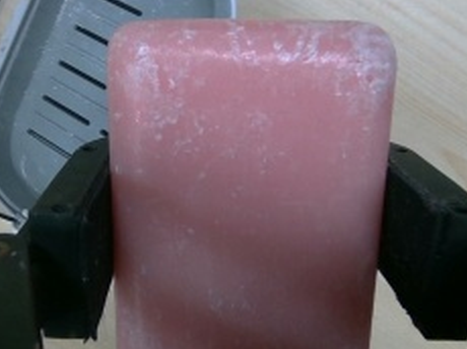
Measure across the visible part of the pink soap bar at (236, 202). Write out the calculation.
True span ≈ 4.9 cm
Edge pixels: (114, 202), (380, 202)
Span in the image = 380 − 114 = 266 px
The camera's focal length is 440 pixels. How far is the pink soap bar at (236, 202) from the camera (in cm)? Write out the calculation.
Depth = focal length × true span / span in the image = 440 × 4.9 / 266 = 8.1 cm
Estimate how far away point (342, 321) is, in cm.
8.2
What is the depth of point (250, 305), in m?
0.08
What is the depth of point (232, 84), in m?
0.07
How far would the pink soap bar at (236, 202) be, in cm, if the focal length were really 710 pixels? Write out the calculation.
Depth = focal length × true span / span in the image = 710 × 4.9 / 266 = 13.1 cm
